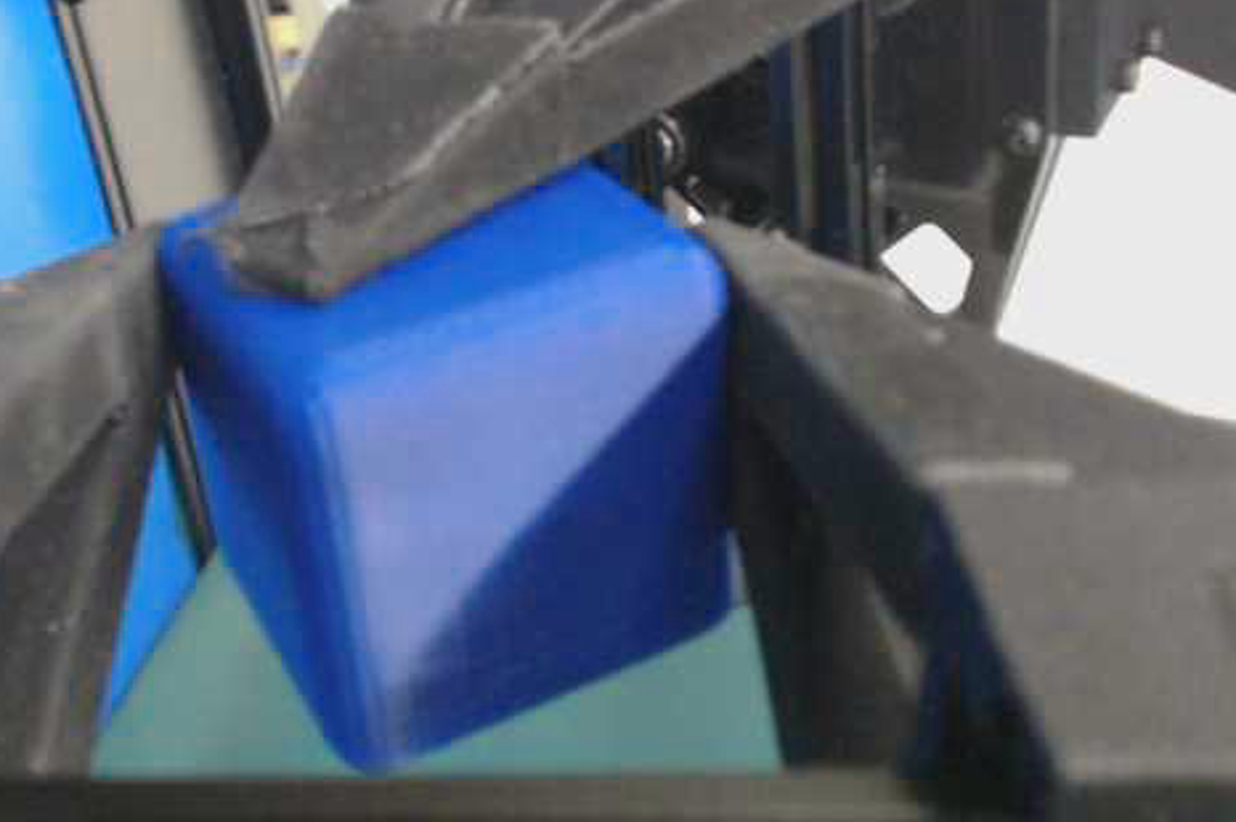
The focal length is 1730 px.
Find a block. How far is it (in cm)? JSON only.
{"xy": [465, 462], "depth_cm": 13.2}
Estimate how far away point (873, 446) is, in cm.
10.6
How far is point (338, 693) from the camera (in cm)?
13.7
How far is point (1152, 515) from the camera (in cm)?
8.9
